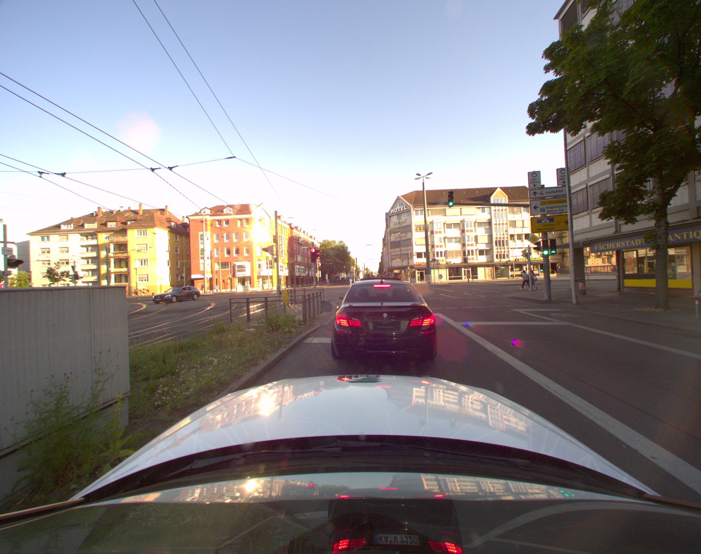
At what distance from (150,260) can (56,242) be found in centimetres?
2421

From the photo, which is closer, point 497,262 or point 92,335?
point 92,335

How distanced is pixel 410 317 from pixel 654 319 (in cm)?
867

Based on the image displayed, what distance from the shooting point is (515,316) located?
9.17 metres

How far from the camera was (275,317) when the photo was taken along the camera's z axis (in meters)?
7.98

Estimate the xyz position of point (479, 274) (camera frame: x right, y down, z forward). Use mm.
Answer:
(26786, -232, 56829)

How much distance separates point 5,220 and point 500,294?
349 ft

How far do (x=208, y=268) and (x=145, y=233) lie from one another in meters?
15.2

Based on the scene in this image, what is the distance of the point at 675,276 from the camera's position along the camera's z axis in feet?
40.2

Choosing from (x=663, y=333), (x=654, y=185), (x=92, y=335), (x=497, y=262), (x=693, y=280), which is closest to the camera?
(x=92, y=335)

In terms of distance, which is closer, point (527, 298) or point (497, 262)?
point (527, 298)

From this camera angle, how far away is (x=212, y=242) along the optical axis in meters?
58.5

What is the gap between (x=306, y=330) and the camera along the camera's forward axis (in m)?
7.13

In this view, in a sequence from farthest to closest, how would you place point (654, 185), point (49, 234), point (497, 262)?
point (49, 234), point (497, 262), point (654, 185)

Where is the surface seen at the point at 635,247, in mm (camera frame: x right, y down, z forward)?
(13182, -1309, 12360)

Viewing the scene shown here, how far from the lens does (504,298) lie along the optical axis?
15.7 metres

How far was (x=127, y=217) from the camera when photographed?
212ft

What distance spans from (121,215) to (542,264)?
328ft

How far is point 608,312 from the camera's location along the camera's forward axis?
30.0 ft

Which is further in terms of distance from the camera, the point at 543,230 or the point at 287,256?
the point at 287,256

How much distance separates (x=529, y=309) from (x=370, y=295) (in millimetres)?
9448

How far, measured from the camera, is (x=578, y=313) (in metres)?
9.42

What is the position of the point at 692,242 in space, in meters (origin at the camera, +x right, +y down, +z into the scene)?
(14.72, -1.43, 11.46)
